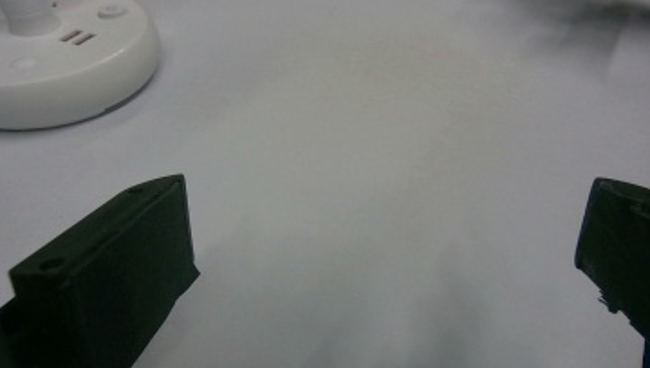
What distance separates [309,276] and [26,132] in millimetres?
169

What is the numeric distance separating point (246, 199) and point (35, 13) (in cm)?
15.4

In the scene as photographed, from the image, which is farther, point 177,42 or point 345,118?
point 177,42

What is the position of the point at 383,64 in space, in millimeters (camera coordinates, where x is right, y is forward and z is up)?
(42, 273, 85)

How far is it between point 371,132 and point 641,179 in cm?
15.3

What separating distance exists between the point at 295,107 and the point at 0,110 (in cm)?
14.4

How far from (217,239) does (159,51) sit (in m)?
0.16

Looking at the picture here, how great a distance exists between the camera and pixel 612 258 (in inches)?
2.96

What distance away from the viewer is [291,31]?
29.6cm

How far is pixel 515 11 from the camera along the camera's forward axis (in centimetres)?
34.3

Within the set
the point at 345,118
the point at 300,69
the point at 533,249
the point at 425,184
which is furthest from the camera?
the point at 300,69

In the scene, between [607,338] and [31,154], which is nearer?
[607,338]

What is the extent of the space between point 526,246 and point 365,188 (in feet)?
0.26

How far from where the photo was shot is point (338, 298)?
0.15 meters

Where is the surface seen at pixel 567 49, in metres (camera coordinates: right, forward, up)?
(0.196, 0.301, 0.108)

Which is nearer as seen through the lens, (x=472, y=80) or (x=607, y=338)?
(x=607, y=338)

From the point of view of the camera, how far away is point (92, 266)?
0.06 metres

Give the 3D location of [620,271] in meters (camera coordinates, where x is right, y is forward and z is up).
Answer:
(0.058, 0.074, -0.017)

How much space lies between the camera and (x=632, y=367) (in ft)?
0.46

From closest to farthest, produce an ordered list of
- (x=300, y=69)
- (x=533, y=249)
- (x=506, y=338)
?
(x=506, y=338), (x=533, y=249), (x=300, y=69)

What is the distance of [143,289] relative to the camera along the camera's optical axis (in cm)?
7.5

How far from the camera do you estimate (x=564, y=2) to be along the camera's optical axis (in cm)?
36.0

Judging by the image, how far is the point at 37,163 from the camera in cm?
19.6
